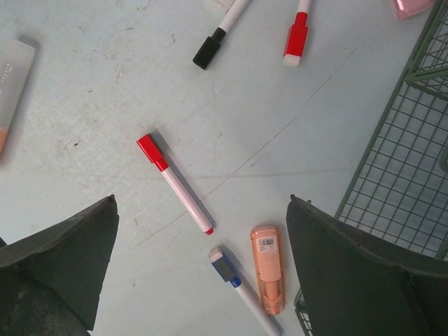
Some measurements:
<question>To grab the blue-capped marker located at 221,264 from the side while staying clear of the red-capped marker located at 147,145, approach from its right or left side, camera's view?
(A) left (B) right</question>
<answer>(B) right</answer>
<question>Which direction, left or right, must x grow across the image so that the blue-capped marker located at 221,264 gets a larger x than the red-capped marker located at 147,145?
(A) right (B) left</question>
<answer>(A) right</answer>
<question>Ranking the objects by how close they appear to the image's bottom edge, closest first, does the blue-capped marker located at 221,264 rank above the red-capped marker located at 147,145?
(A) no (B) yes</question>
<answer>(B) yes</answer>
